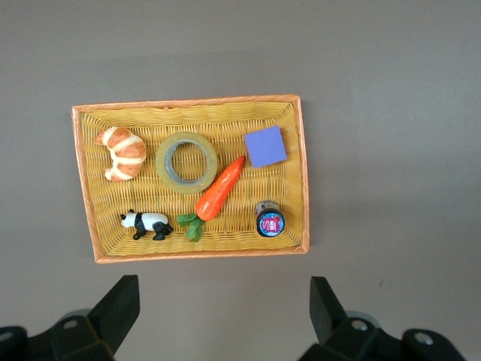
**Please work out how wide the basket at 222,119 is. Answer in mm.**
278 mm.

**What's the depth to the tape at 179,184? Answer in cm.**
52.4 cm.

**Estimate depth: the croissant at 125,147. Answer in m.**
0.513 m.

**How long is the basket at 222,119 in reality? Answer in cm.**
39.7 cm.

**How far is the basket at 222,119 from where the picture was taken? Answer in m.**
0.549 m.

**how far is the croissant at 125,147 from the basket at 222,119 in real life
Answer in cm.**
18.1 cm.

